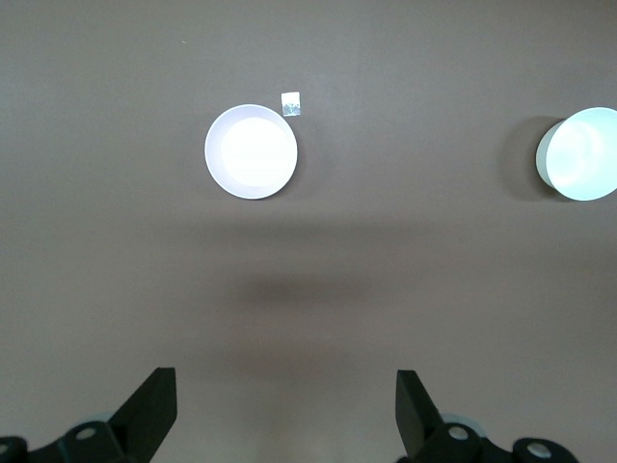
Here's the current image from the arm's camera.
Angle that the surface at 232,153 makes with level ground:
5°
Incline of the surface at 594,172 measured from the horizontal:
20°
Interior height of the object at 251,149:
1.8 centimeters
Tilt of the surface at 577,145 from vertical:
85°
